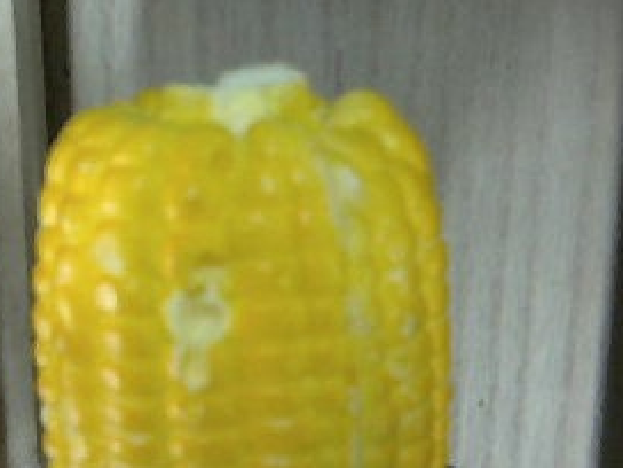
**what is distance of the spot at pixel (482, 274) to the camera
(A) 3.4 inches (B) 5.6 inches (C) 9.1 inches (D) 2.1 inches**
C

**what is distance of the spot at pixel (601, 60) to the camera
(A) 6.0 inches (B) 3.0 inches (C) 4.2 inches (D) 8.6 inches**
D

**what is distance of the spot at pixel (37, 404) to the camera
(A) 7.5 inches (B) 13.5 inches**
A

